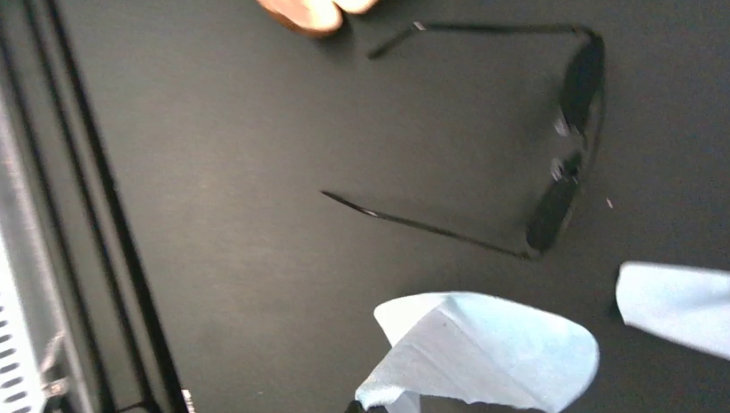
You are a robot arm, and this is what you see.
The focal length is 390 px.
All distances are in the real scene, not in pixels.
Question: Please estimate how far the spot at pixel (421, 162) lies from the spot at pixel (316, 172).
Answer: The distance is about 7.5 cm.

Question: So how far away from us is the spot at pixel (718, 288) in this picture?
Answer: Roughly 24.9 cm from the viewpoint.

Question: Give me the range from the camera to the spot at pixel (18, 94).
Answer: Looks like 29.9 cm.

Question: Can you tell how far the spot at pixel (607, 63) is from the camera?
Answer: 26.8 cm or so.

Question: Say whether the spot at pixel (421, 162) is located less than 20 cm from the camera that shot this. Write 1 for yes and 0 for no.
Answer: 0

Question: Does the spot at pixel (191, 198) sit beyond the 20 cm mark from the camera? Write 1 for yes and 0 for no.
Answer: 1

